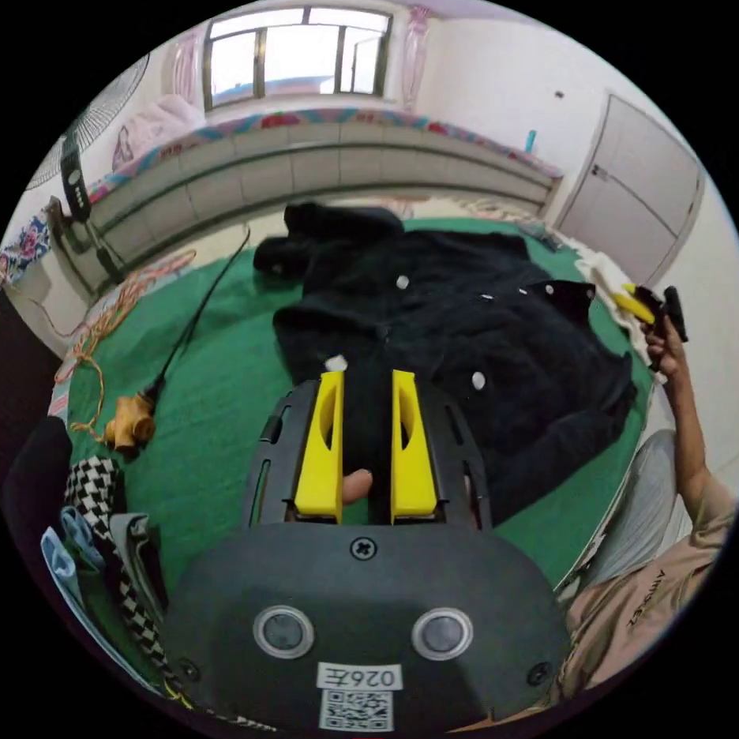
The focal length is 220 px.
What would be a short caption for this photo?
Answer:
Black garment laid out on a bed
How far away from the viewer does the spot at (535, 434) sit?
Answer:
around 8.7 inches
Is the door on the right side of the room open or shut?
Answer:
Shut
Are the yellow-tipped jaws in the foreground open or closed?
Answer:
Open
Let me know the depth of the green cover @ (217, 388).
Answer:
around 9.4 inches
